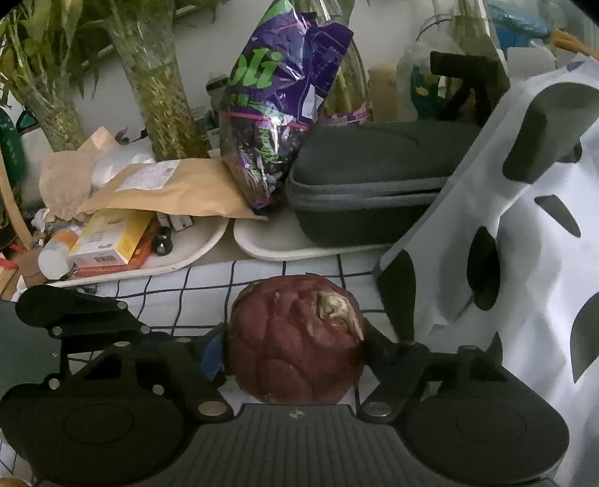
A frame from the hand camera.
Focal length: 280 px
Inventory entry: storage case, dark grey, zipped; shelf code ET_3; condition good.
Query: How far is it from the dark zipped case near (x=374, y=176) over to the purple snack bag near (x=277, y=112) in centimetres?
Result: About 11.8 cm
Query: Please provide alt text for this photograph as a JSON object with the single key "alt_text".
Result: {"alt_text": "A black gripper around a round, scaly, reddish-brown object on a cluttered table with a grid-patterned cloth."}
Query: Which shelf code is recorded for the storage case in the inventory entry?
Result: ET_3
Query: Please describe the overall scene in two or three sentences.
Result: A black two-fingered gripper is positioned around a round, reddish-brown object with a scaly surface, above a white cloth with a dark grid pattern. Behind it, white trays hold assorted items, including a brown paper envelope, a purple plastic package and a dark zipped case. Leafy stems stand in glass vases at the back, and white material with black spots hangs on the right.
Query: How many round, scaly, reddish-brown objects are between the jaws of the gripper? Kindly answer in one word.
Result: One
